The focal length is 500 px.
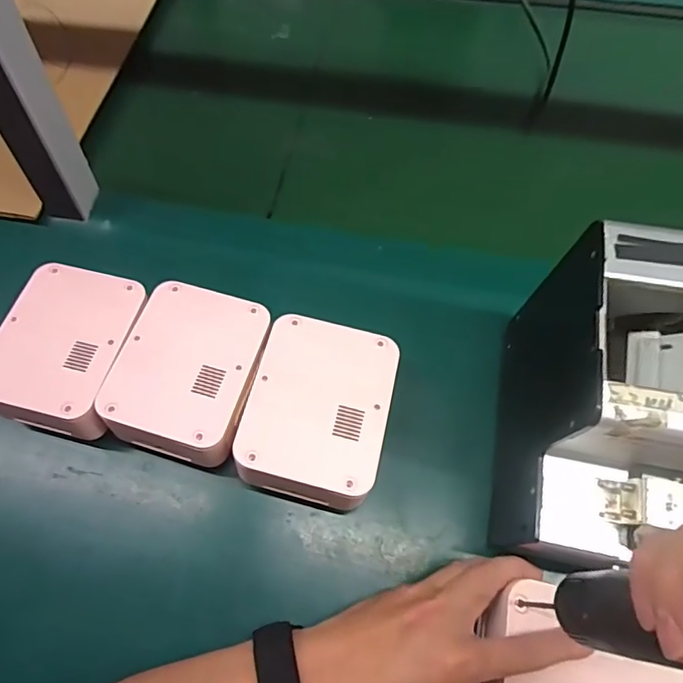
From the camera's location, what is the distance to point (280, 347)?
1.226 ft

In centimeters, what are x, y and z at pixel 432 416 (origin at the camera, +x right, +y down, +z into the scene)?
(7.1, 6.4, 42.1)

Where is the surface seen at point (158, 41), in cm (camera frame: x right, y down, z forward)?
(-23.1, -36.7, 62.9)

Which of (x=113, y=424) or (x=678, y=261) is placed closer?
(x=678, y=261)

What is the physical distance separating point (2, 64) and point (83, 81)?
0.944ft

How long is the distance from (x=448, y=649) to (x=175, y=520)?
20.9 cm

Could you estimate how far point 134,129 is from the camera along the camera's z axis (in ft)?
1.93

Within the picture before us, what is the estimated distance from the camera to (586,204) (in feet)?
2.00

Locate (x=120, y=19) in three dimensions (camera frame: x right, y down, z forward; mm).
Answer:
(-255, -361, 573)

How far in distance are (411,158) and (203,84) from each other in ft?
0.98

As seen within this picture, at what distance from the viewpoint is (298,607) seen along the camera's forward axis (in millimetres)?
344

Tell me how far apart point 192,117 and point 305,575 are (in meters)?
0.58

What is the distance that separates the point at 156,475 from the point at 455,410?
0.25 m

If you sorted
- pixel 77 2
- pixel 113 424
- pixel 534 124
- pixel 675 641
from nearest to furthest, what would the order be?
pixel 675 641, pixel 113 424, pixel 77 2, pixel 534 124

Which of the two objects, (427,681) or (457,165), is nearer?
(427,681)

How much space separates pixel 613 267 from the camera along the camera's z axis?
303mm

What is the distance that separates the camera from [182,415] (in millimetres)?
338

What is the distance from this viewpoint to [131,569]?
1.114ft

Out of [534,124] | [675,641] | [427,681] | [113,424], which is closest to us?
[675,641]

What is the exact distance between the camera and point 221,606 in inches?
13.25

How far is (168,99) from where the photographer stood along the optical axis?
631 millimetres

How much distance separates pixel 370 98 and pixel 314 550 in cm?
47.2

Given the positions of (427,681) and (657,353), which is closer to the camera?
(427,681)
